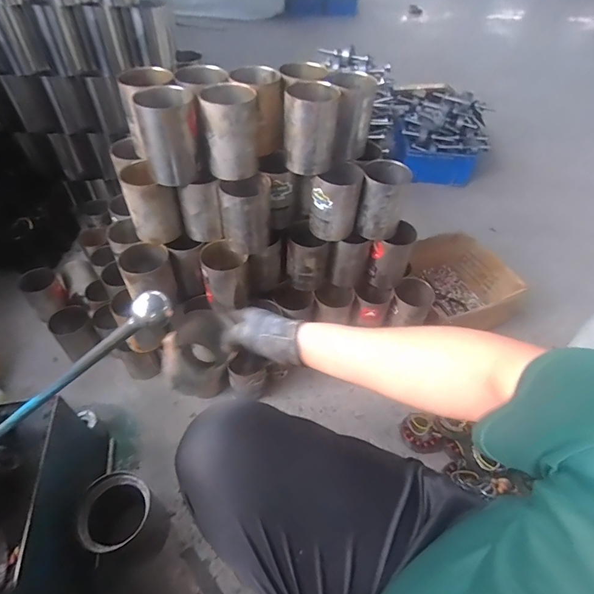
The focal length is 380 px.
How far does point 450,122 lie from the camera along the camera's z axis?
1605 mm

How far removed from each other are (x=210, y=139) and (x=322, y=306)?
0.411 metres

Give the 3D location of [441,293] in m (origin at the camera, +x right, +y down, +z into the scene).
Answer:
(0.455, -0.010, 1.211)

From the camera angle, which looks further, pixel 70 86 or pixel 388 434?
pixel 70 86

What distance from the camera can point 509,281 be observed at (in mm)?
1103

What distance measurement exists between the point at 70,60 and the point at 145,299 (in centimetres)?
113.6

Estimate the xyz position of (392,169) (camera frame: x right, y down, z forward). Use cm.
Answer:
(19.0, -25.4, 76.4)

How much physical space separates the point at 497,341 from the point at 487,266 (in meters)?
0.844

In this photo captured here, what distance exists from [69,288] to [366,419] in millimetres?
890

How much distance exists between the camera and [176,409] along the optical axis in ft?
3.009

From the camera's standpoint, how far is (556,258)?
5.822ft

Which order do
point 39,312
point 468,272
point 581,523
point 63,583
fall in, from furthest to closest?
point 468,272 → point 39,312 → point 63,583 → point 581,523

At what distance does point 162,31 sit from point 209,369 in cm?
98.3

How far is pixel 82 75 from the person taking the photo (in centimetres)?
108.9

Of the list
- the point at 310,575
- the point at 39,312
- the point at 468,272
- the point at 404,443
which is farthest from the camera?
the point at 468,272

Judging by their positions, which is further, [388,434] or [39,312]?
[39,312]

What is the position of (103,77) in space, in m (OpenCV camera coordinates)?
(-0.557, -0.633, 1.104)

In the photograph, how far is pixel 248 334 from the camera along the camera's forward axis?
0.514 meters

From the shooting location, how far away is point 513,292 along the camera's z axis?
1.085 metres

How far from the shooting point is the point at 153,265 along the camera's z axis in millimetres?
783

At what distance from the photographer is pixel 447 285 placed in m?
1.239

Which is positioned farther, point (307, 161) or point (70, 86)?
point (70, 86)

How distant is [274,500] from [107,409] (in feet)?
2.102
